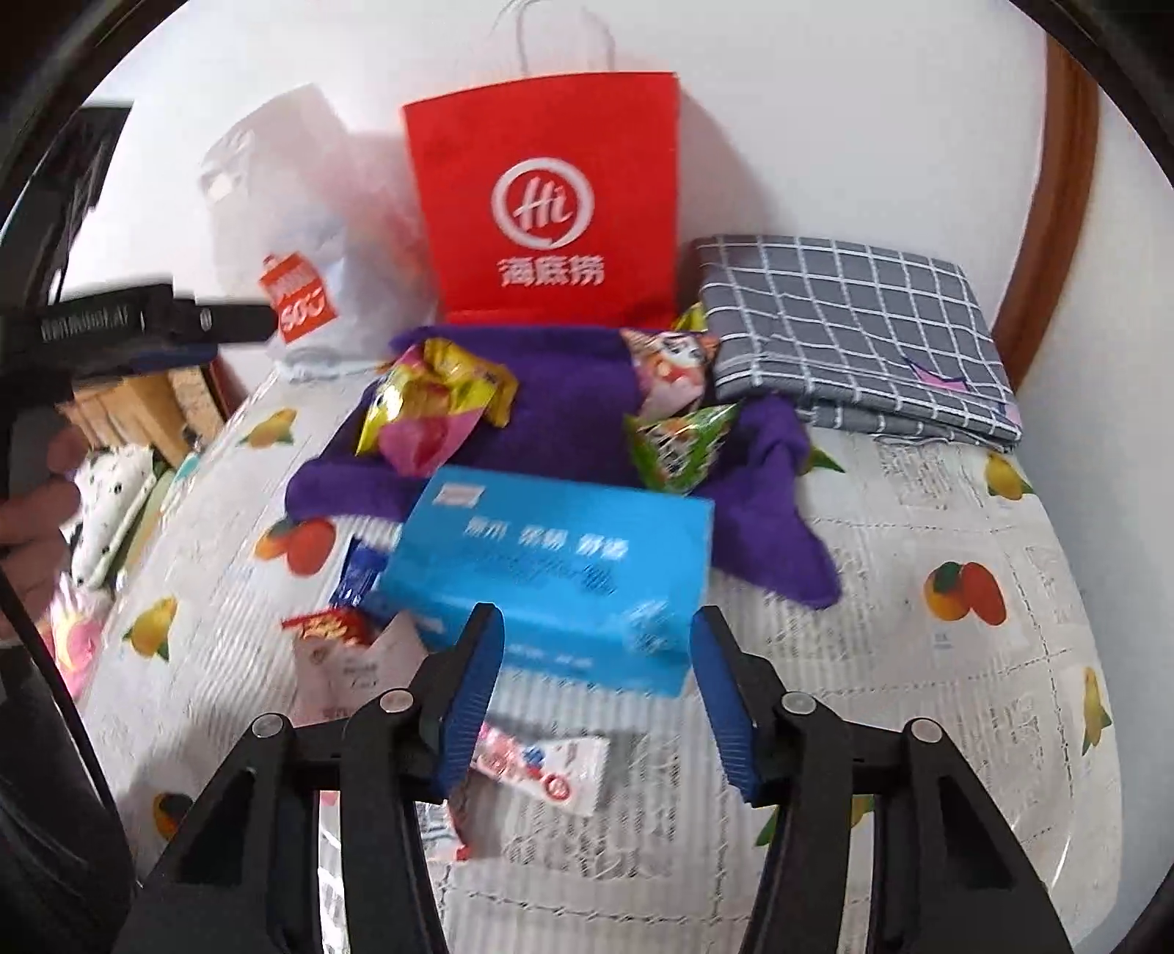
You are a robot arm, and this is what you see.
Would cropping away the left half of the photo leave the folded grey checked cloth at (858,338) in it? Answer in JSON. Answer: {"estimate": "yes"}
If this photo were flipped left-to-right, on which side would the folded grey checked cloth at (858,338) appear, right or left? Answer in JSON. Answer: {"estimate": "left"}
